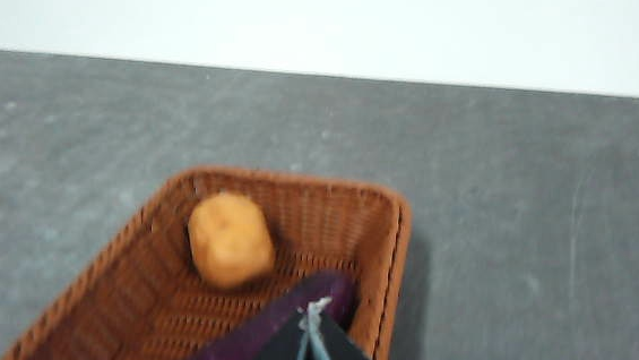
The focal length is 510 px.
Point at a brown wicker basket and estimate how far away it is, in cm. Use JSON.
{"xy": [139, 309], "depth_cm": 34.5}
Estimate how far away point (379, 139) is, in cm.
59.4
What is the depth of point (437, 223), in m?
0.467
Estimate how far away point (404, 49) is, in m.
0.714
